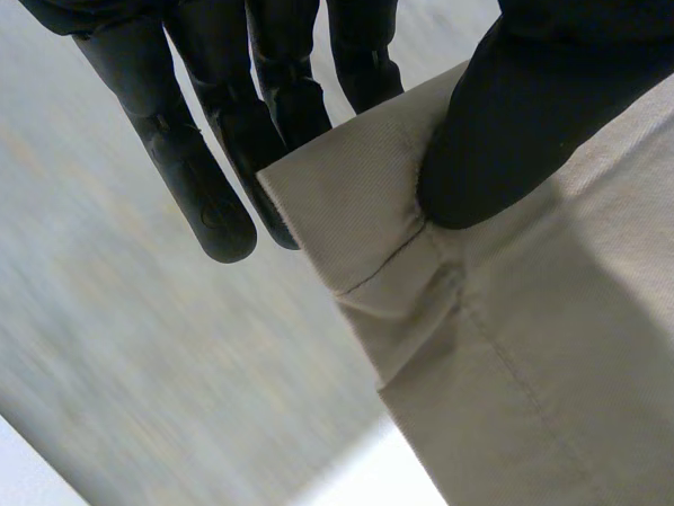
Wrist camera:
Operator: What's the z-distance of the spot at pixel (219, 447) from the camera (inches)?
Robot: 23.0
Operator: depth from camera for the spot at pixel (95, 414)
Use inches.
Robot: 22.0
Operator: Tell me the distance from the viewpoint to the spot at pixel (27, 420). Use inches.
Robot: 21.4
Operator: From where this photo was taken, how far away is the spot at pixel (319, 415) (inches)?
Robot: 23.9
Operator: At what distance from the camera does the spot at pixel (236, 389) appear (inches)?
Robot: 23.2
Operator: Give me the depth of the spot at pixel (49, 91). Use inches.
Robot: 21.5
